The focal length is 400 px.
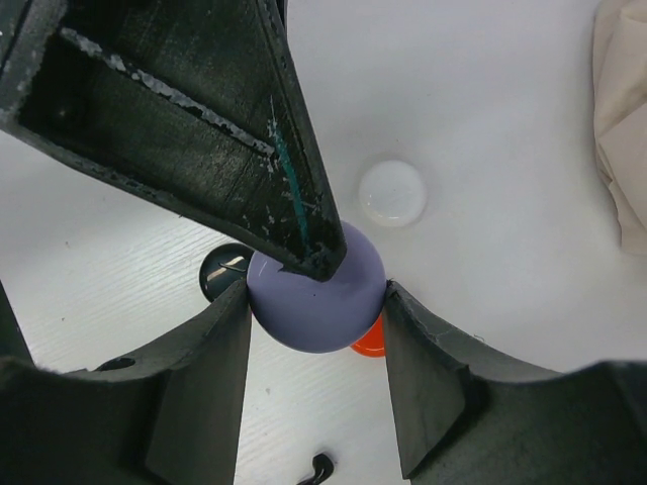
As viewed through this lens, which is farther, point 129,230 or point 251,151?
point 129,230

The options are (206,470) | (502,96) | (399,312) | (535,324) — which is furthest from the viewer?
(502,96)

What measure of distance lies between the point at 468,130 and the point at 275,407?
25.5cm

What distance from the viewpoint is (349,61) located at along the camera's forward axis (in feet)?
1.034

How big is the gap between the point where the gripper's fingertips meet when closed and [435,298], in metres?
0.166

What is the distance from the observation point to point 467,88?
309mm

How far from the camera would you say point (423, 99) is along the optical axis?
309 millimetres

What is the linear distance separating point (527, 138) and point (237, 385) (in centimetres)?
28.8

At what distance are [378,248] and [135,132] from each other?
22.8cm

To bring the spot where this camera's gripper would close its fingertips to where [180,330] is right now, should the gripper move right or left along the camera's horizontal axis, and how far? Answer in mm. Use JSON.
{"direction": "left", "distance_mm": 33}

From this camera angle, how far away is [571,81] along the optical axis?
307mm

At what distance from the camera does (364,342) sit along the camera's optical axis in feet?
0.885

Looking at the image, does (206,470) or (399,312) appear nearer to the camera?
(206,470)

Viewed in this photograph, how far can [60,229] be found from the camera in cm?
30.7

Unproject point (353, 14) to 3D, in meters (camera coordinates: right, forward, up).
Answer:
(0.024, 0.320, 0.187)

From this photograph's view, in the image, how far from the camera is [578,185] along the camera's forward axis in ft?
0.975

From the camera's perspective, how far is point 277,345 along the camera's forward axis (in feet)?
0.951

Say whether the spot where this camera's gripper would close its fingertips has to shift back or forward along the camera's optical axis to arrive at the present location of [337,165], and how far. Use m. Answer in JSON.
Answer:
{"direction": "forward", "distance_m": 0.156}

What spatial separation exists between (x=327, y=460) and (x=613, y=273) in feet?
0.816

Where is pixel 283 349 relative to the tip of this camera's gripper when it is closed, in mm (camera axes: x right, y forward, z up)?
(-27, 140, -61)

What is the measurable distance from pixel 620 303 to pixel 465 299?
11.3cm

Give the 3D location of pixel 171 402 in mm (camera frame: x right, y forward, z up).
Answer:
(-26, 66, -27)

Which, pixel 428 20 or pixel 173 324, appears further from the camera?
pixel 428 20

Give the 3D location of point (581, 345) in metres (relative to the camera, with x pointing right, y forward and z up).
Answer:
(0.187, 0.283, -0.073)

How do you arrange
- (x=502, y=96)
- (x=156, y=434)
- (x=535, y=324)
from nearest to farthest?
(x=156, y=434) → (x=535, y=324) → (x=502, y=96)

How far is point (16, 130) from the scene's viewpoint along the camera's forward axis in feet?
0.245

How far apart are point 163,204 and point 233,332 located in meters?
0.042
